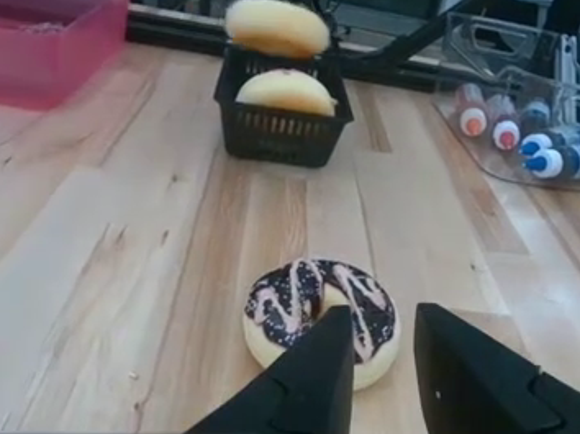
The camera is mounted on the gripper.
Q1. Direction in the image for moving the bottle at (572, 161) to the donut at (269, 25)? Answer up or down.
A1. up

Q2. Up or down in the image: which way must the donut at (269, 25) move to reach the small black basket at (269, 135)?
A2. down

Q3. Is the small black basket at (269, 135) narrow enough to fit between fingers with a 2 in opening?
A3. No.

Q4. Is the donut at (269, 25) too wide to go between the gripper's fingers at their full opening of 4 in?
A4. No.

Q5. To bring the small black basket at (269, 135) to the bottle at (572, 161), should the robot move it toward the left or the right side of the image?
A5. right

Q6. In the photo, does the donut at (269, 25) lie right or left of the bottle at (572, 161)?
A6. left

